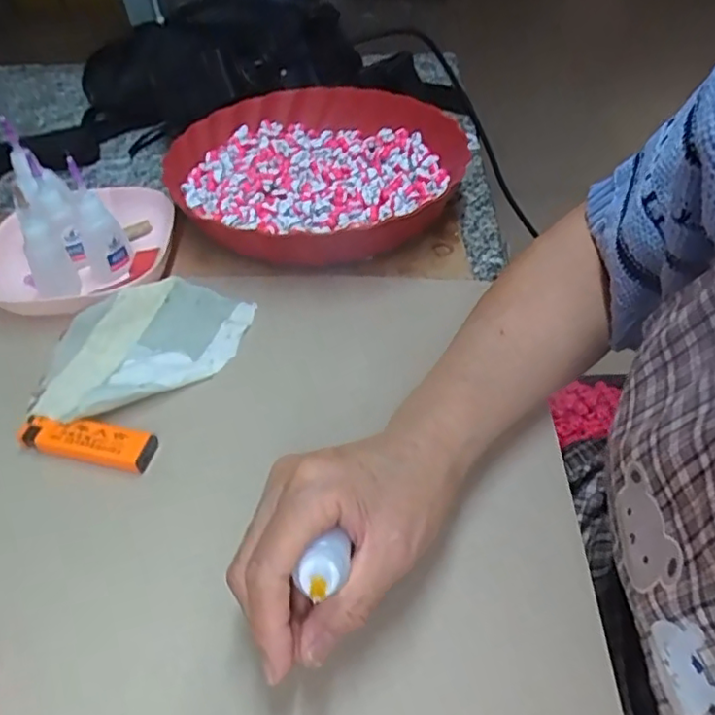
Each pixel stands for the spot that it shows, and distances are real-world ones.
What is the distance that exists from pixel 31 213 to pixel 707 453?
0.40 m

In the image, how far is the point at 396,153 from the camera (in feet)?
1.81

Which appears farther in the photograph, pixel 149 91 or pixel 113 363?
pixel 149 91

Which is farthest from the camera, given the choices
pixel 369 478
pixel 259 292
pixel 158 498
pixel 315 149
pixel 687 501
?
pixel 315 149

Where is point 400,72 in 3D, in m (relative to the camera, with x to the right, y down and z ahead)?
(0.043, -0.281, 0.590)

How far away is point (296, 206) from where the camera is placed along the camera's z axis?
1.633ft

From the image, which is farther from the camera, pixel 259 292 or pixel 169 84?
pixel 169 84

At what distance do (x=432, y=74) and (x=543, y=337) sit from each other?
50.7 cm

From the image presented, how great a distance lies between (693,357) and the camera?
9.77 inches

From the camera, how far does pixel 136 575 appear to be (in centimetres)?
30.9

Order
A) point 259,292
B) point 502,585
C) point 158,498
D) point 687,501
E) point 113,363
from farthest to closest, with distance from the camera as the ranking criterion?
1. point 259,292
2. point 113,363
3. point 158,498
4. point 502,585
5. point 687,501

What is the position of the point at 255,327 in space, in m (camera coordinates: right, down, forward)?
(-0.071, -0.021, 0.416)

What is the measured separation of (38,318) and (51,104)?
1.379 feet

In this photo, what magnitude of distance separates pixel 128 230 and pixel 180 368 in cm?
17.1

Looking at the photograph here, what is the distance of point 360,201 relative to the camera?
49.1 centimetres

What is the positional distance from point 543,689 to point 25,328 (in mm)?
395

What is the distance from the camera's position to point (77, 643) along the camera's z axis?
0.946 ft

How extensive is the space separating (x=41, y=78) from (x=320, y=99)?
1.369 feet

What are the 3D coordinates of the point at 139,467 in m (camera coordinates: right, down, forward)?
(-0.125, 0.063, 0.342)

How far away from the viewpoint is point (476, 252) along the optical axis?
1.588ft

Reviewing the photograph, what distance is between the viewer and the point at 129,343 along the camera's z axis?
41.1 centimetres

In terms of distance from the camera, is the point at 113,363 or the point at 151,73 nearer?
the point at 113,363

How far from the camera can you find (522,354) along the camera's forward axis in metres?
0.34
